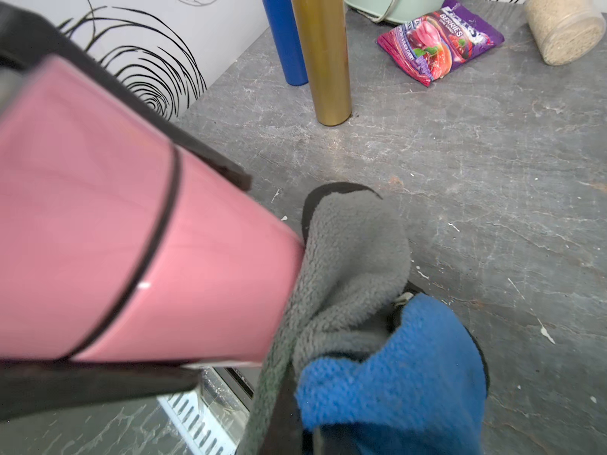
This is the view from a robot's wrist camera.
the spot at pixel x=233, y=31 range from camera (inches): 25.4
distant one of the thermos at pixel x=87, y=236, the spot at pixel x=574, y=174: spot at pixel x=574, y=174
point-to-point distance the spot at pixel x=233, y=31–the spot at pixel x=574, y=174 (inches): 28.9
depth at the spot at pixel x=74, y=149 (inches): 1.8
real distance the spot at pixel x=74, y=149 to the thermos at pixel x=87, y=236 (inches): 0.6
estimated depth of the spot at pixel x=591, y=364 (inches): 9.5
